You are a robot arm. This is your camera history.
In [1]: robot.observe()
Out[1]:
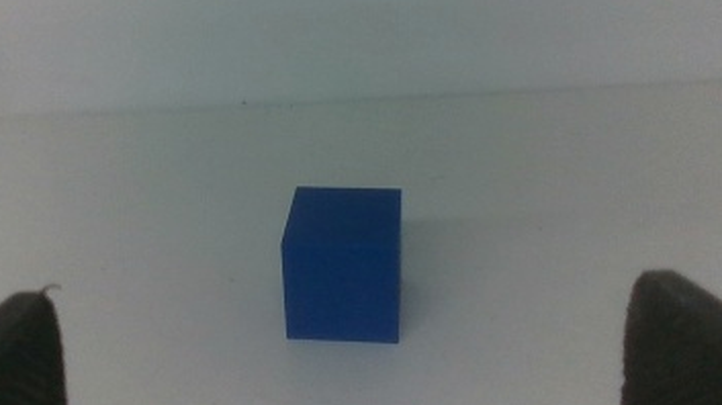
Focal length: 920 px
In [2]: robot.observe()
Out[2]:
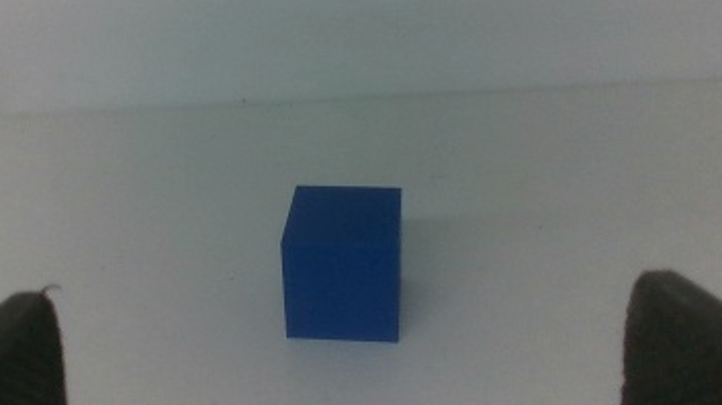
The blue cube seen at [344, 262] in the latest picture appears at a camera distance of 40 centimeters.
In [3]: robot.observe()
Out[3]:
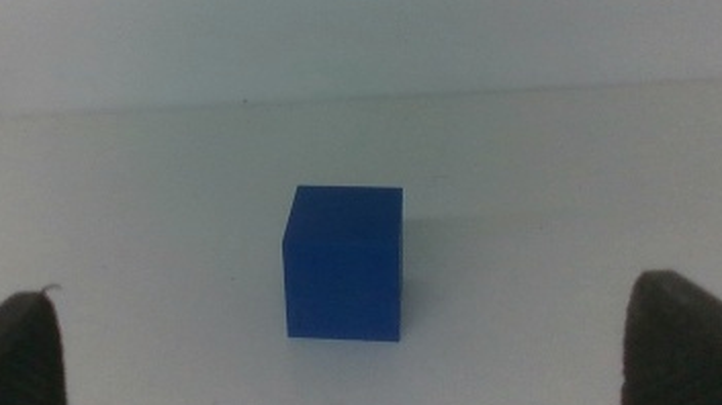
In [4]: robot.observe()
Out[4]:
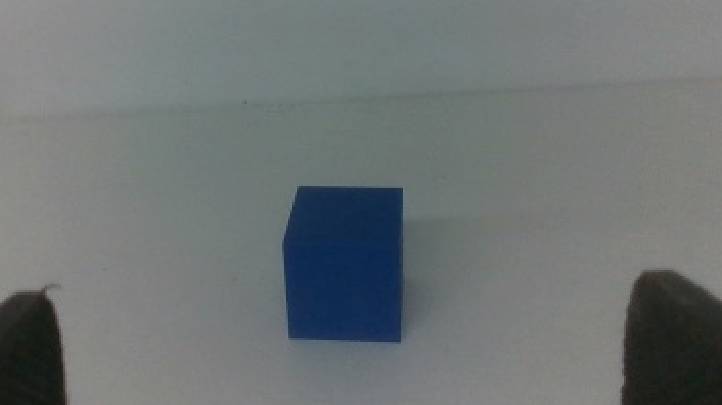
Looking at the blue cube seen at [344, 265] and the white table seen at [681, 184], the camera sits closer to the blue cube.
